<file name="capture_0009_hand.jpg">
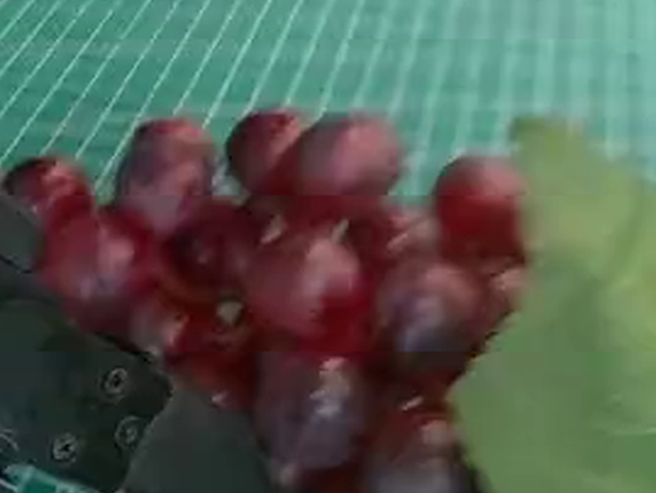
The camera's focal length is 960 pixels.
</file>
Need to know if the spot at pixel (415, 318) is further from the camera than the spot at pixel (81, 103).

no

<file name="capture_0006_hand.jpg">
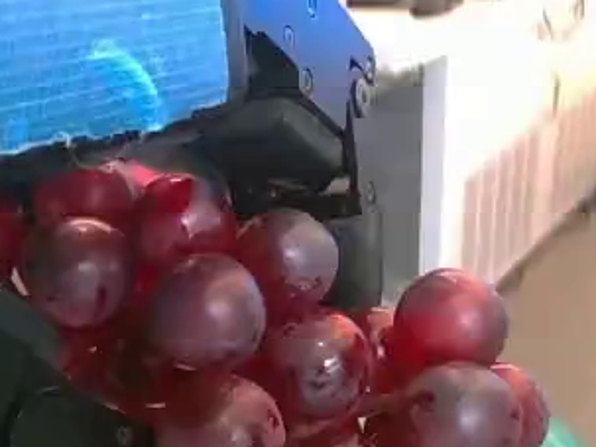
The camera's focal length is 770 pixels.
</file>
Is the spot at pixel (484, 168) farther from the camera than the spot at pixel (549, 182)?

no

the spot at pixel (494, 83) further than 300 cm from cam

no

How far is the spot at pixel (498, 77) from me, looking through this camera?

approx. 183.7 cm

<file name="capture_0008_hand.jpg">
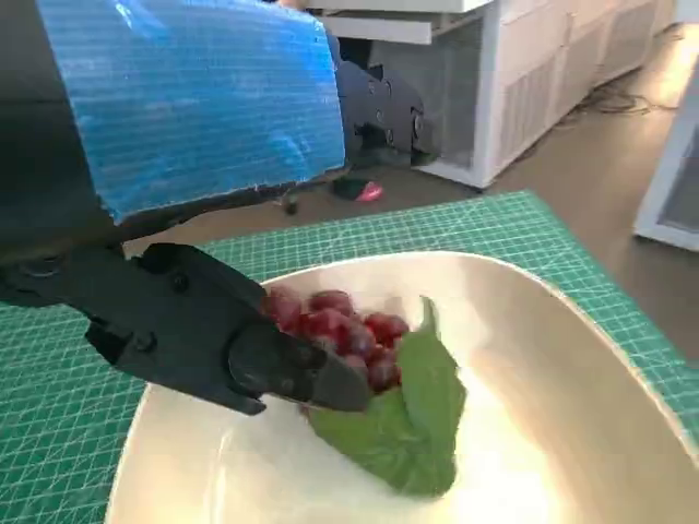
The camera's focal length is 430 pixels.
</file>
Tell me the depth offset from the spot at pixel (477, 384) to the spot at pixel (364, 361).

approx. -4.5 cm

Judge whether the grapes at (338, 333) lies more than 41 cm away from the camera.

no

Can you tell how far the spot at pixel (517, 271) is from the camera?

approx. 24.7 cm

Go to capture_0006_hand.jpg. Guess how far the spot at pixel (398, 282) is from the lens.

approx. 190.5 cm

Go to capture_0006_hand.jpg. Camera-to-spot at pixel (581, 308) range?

approx. 203.0 cm

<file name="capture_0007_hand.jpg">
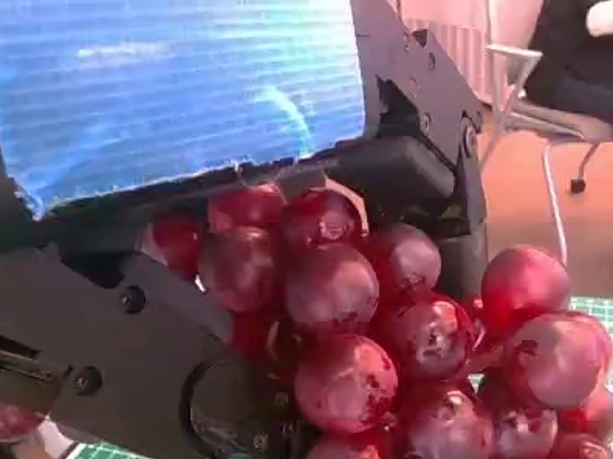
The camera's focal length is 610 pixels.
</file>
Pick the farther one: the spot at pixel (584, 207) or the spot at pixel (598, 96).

the spot at pixel (584, 207)

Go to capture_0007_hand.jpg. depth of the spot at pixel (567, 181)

approx. 240.5 cm

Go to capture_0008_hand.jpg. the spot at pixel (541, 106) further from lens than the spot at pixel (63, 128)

yes

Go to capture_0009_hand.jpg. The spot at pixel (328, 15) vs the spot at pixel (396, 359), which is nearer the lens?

the spot at pixel (396, 359)

